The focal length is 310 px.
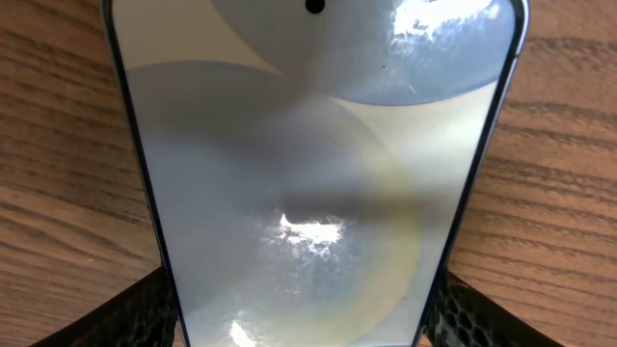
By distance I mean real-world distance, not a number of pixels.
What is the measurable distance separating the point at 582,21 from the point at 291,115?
63 millimetres

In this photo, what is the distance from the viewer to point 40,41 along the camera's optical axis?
6.5 centimetres

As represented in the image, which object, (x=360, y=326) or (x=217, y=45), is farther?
(x=360, y=326)

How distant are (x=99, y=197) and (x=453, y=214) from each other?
3.61 inches

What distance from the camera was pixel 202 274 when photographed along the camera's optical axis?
0.272ft

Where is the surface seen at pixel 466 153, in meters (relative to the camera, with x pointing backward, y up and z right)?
(-0.068, 0.004, 0.034)

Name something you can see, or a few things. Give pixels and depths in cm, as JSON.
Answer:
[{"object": "phone", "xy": [308, 173], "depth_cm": 7.0}]

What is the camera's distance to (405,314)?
0.293ft

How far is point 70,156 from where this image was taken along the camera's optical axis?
0.255 feet

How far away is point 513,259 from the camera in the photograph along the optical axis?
0.315 ft

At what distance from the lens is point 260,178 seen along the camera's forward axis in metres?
0.07

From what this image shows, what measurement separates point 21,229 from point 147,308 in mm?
49

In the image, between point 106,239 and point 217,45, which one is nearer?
point 217,45

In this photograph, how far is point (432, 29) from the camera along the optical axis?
5.7 cm

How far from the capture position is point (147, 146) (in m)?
0.07

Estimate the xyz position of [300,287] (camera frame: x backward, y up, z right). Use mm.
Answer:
(-84, -30, -2)
